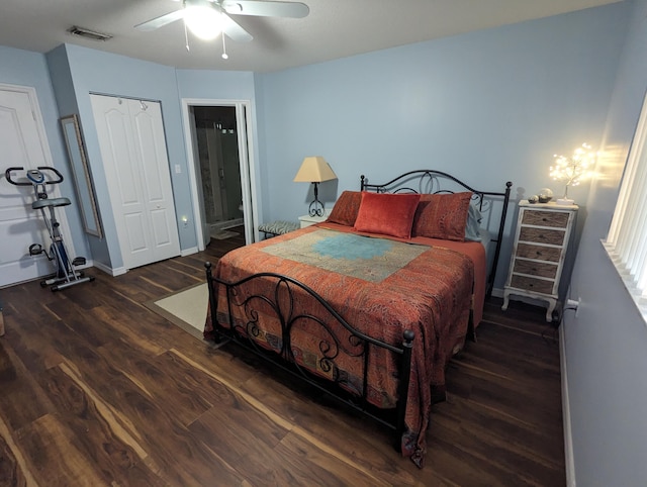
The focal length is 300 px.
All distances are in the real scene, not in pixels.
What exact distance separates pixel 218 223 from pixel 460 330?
5261mm

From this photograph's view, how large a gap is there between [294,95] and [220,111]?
245 centimetres

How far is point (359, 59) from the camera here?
3.37m

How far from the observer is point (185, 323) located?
266 cm

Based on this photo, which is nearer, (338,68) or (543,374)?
(543,374)

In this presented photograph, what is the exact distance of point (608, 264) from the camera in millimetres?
1420

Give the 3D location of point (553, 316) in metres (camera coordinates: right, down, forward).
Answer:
(2.03, 0.65, 2.63)

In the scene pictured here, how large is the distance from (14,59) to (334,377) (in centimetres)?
449

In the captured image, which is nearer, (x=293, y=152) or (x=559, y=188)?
(x=559, y=188)

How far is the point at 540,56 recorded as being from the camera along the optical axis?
2490 millimetres

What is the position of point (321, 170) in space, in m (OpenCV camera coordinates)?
(-0.02, -0.89, 3.64)

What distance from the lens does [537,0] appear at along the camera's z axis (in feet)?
7.04

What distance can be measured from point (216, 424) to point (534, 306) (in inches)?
114

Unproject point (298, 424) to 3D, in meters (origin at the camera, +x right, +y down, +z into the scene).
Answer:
(-0.14, 1.02, 1.67)

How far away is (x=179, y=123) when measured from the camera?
13.3ft

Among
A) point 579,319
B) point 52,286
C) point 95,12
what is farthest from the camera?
point 52,286

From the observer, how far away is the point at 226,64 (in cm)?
375

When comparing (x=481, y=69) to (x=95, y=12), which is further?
(x=481, y=69)

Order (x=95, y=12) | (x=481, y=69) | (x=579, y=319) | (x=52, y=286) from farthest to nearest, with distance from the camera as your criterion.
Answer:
1. (x=52, y=286)
2. (x=481, y=69)
3. (x=95, y=12)
4. (x=579, y=319)

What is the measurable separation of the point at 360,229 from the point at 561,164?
1.75m

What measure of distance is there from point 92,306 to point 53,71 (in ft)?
8.70

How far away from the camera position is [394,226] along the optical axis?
2.71 metres

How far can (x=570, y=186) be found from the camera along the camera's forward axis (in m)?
2.53
